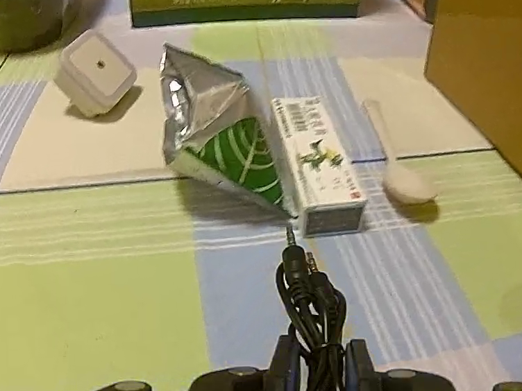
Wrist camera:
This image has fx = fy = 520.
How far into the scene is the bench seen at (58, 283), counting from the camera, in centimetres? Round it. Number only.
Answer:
27
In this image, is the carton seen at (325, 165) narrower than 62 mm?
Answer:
Yep.
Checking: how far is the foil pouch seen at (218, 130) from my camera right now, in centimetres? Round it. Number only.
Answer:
31
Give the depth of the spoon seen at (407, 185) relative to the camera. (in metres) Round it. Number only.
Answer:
0.35
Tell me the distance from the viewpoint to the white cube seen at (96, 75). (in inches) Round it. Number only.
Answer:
15
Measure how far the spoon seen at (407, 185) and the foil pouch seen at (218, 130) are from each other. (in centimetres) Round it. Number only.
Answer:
13
